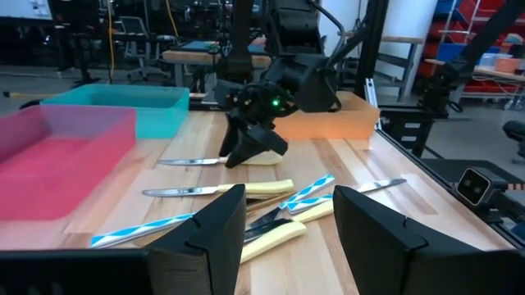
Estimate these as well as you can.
(1) After turning this image 90 degrees to the left, is the blade seen at [168, 192] in the bottom or top half?
Solution: Bottom
(2) Approaching the blade seen at [168, 192] to sweep it apart from the yellow-handled knife seen at [274, 187]: come at it from the left or right, in camera terms?
Solution: Right
